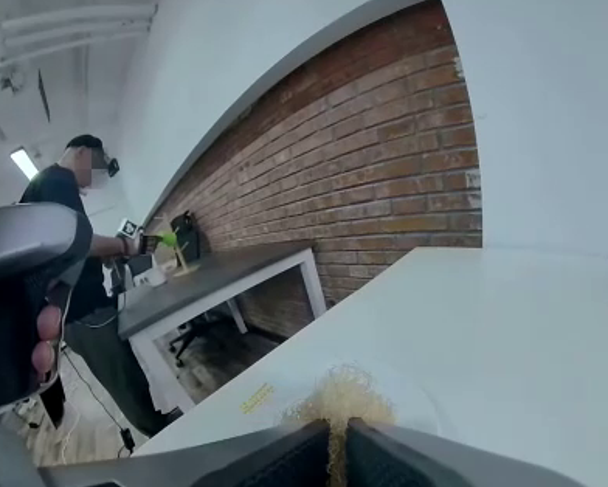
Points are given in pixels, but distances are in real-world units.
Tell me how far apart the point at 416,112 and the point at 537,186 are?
1.303 ft

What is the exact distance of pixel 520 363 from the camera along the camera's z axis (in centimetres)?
12.3

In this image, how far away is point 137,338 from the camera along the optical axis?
569mm

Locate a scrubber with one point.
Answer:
[338,408]

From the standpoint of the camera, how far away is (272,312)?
150.9 centimetres

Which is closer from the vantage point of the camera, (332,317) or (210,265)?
(332,317)

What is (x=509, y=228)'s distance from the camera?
0.35 m

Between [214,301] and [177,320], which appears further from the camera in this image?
[214,301]

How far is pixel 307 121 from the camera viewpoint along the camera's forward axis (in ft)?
2.88

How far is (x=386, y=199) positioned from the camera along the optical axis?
0.73 m

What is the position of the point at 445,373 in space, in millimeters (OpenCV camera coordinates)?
(112, 98, 145)

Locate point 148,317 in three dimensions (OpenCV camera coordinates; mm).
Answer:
(-449, 184, 598)

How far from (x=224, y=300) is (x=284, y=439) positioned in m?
0.74

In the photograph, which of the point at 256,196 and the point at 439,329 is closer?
the point at 439,329

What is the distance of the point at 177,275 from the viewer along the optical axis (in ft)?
3.92

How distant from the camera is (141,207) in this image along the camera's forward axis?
2.92 m

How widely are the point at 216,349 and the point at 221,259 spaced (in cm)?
99.7

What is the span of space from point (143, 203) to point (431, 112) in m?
3.21
